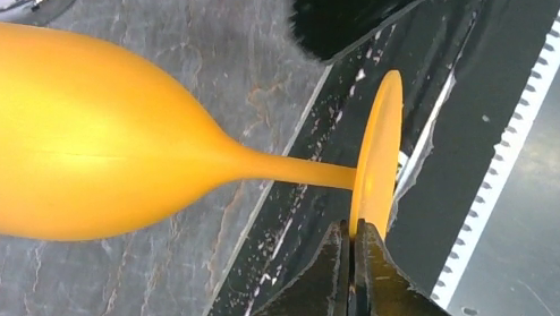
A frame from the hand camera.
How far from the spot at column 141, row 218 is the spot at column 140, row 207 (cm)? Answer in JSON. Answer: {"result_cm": 0.6}
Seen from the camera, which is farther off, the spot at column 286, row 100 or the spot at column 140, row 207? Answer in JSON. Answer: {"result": "spot at column 286, row 100"}
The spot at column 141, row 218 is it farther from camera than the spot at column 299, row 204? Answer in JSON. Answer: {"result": false}
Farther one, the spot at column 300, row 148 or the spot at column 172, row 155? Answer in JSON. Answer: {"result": "spot at column 300, row 148"}
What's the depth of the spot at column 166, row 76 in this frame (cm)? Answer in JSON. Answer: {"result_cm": 18.7}
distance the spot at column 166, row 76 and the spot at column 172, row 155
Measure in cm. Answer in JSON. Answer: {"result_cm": 3.4}
